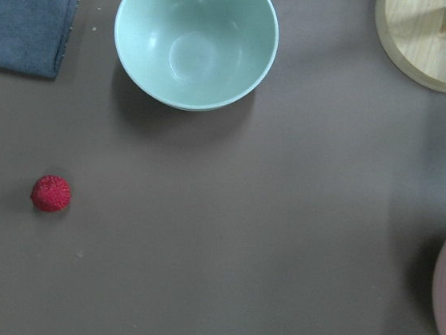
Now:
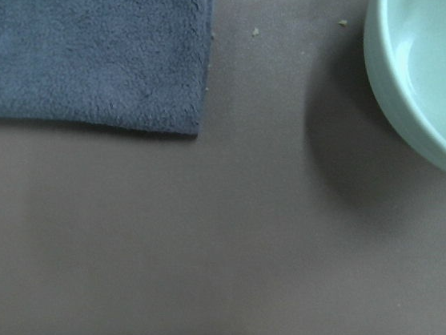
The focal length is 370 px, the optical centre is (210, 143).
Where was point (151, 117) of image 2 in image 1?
[27, 65]
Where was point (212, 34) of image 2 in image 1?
[70, 28]
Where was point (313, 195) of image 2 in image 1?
[110, 114]
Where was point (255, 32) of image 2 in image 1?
[94, 29]
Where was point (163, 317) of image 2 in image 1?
[22, 167]
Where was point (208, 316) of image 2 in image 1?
[45, 168]
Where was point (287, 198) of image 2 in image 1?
[96, 114]
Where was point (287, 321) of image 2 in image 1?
[86, 175]
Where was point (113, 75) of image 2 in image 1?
[12, 43]
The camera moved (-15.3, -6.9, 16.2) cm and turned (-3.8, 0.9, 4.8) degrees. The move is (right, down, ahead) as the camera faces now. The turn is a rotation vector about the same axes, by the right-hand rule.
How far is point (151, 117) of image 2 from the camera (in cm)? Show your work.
In image 1: (27, 65)
Lens distortion: small
Corrected for the turn = (27, 65) rotated by (3.8, -0.9, -4.8) degrees = (10, 55)
Parallax in x = 10 - 151 = -141 px
Pixels from centre = 10 - 210 = -200 px
Depth = (focal length * move right - pixels from centre * move ahead) / parallax = (370 * (-15.3) - (-200) * 16.2) / (-141) = (-5661 - (-3240)) / (-141) = -2421 / (-141) = 17.2 cm
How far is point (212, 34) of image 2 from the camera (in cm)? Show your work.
In image 1: (70, 28)
Lens distortion: small
Corrected for the turn = (70, 28) rotated by (3.8, -0.9, -4.8) degrees = (50, 13)
Parallax in x = 50 - 212 = -162 px
Pixels from centre = 50 - 210 = -160 px
Depth = (focal length * move right - pixels from centre * move ahead) / parallax = (370 * (-15.3) - (-160) * 16.2) / (-162) = (-5661 - (-2592)) / (-162) = -3069 / (-162) = 18.9 cm
